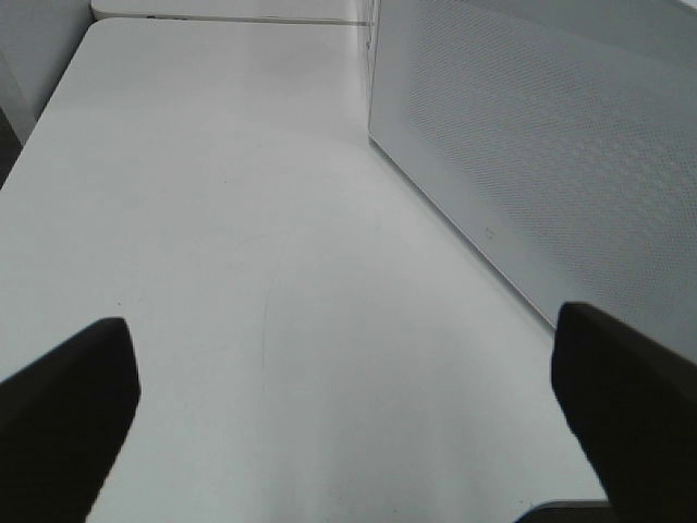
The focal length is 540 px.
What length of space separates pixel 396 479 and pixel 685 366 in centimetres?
28.0

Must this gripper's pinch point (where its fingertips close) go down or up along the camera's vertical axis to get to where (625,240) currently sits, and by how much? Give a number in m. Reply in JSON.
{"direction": "up", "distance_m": 0.030}

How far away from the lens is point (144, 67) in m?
0.611

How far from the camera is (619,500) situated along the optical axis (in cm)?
10.1

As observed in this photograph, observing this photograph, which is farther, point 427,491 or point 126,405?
point 427,491

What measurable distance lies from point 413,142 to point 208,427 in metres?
0.282

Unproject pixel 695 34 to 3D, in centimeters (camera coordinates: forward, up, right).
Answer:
(24.0, 9.0, 15.5)

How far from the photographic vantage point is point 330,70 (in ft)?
2.041

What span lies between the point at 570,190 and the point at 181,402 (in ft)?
0.949

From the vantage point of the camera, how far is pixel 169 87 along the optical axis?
589 mm

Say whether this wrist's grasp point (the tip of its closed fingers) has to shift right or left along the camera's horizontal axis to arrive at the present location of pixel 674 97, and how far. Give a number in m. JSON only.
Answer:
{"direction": "right", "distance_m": 0.157}

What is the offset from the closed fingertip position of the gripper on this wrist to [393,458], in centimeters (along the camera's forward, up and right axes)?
(22.6, -11.0, 3.0)

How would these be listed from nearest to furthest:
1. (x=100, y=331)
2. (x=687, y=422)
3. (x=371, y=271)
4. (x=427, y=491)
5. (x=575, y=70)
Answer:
(x=687, y=422) < (x=100, y=331) < (x=575, y=70) < (x=427, y=491) < (x=371, y=271)

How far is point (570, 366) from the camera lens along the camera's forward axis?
116 millimetres

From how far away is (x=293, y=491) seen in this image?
0.332 m

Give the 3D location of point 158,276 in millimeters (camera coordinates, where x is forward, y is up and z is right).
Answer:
(430, -31, -150)

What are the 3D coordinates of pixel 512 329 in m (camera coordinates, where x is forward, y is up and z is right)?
(0.411, -0.070, 0.127)

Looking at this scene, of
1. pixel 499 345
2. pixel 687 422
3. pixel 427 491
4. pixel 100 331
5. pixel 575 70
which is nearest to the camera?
pixel 687 422

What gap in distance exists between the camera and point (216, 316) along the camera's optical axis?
40.8 centimetres

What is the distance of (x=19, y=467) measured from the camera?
0.256ft

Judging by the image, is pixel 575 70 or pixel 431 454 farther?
pixel 431 454

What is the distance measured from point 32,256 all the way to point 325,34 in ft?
1.386

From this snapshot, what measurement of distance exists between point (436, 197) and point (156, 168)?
0.262m

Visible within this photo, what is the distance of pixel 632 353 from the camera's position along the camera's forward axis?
0.315 feet

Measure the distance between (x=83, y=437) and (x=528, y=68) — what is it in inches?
12.38

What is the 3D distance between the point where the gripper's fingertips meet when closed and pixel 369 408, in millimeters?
261

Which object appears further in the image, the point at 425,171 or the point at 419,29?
the point at 425,171
